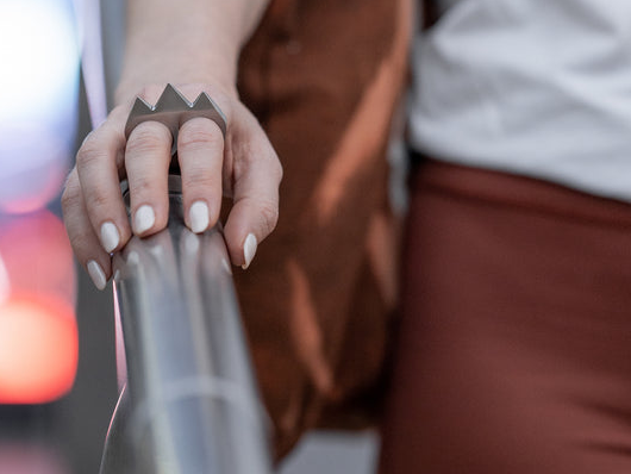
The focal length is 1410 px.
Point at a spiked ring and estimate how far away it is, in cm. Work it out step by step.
Pixel: (174, 112)
Edge pixels: (129, 114), (220, 110)
Apparent size = sqrt((220 - 129)**2 + (114 - 110)**2) = 91 px
True size ~ 3.8 cm
Distance = focal length * true size / apparent size = 1410 * 3.8 / 91 = 58.9 cm
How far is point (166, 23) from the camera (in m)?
0.691
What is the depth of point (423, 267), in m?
0.845
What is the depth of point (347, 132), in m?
0.815
